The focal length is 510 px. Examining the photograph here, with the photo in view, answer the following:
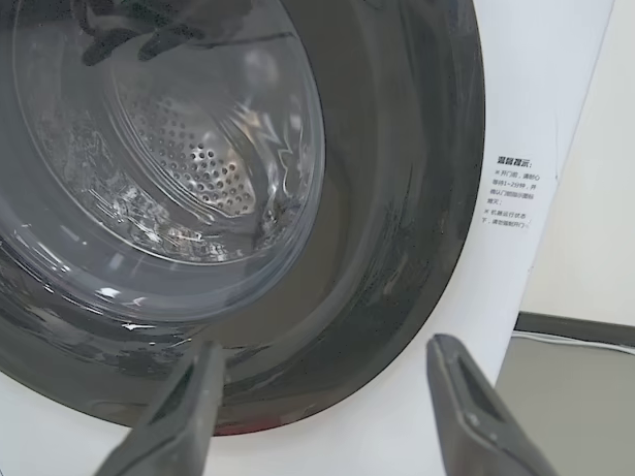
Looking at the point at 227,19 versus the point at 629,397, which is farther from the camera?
the point at 629,397

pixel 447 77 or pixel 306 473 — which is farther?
pixel 306 473

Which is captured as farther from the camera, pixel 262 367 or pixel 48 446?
pixel 48 446

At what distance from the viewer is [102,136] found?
1.318ft

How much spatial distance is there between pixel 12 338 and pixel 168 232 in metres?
0.165

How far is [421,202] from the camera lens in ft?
1.031

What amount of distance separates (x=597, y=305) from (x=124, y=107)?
0.824 meters

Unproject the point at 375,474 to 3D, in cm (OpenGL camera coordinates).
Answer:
(5.7, -23.1, -48.5)

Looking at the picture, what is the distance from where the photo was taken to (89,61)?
37.3cm

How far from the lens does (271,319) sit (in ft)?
1.246

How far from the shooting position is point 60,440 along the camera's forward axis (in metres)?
0.528

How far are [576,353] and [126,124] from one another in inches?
32.28

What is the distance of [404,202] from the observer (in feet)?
1.039

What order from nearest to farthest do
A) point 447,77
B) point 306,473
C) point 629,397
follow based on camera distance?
1. point 447,77
2. point 306,473
3. point 629,397

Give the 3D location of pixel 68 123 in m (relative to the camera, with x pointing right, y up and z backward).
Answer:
(-0.193, 0.088, -0.400)

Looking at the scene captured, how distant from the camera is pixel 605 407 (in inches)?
30.22

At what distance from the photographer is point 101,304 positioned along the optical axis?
42.5 cm

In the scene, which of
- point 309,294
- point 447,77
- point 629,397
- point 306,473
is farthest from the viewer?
point 629,397

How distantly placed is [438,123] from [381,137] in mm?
33

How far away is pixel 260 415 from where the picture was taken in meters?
0.415

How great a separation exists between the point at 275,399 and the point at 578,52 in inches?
12.55

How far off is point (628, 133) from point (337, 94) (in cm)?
60.1

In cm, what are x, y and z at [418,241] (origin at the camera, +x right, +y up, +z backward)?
(6.5, -0.3, -32.5)
